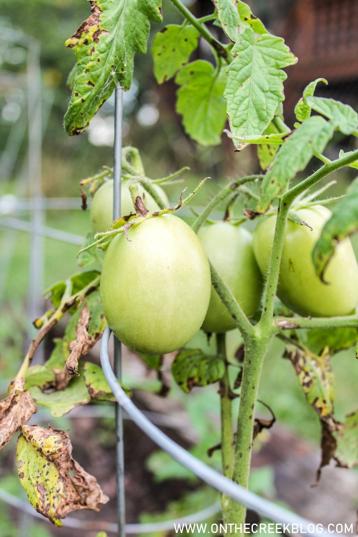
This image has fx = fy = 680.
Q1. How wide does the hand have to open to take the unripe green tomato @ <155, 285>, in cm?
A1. 5.3cm

